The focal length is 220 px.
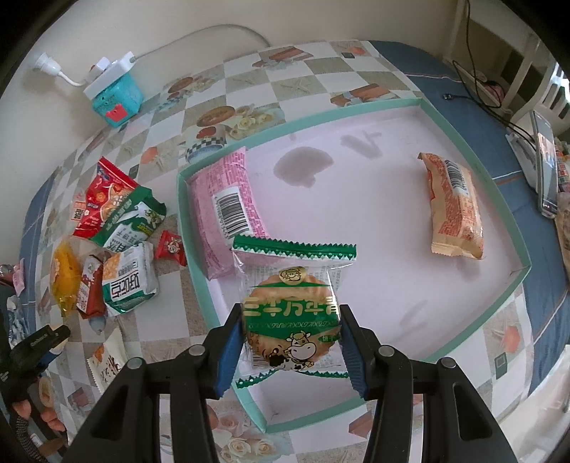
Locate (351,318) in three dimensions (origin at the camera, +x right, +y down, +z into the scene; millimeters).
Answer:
(30, 33, 100)

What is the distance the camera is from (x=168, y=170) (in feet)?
0.723

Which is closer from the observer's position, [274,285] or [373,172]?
[274,285]

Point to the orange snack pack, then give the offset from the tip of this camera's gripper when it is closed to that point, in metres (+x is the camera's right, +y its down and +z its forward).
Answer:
[456, 207], offset (0.132, -0.071, 0.005)

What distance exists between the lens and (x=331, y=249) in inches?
4.39

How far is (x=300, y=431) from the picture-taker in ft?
0.443

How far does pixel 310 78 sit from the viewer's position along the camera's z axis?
242mm

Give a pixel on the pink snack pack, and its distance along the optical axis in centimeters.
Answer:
(228, 210), 14.7 centimeters

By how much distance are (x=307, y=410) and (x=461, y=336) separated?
5.38 inches

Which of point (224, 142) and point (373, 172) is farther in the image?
point (224, 142)

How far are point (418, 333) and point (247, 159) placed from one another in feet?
0.722

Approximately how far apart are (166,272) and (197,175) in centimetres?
9.5

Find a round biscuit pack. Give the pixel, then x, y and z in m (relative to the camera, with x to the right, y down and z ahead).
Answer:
(290, 313), at (0.001, 0.030, 0.101)

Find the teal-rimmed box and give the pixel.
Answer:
(463,142)

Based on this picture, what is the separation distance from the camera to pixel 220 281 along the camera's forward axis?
175mm

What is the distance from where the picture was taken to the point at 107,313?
18.2 cm

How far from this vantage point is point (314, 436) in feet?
0.431

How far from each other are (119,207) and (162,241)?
0.199ft

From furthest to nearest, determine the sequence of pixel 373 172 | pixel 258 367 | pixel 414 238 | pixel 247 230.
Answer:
pixel 373 172
pixel 414 238
pixel 247 230
pixel 258 367

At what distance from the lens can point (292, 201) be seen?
188 millimetres

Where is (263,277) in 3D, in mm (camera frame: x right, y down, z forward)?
(-13, 14, 109)
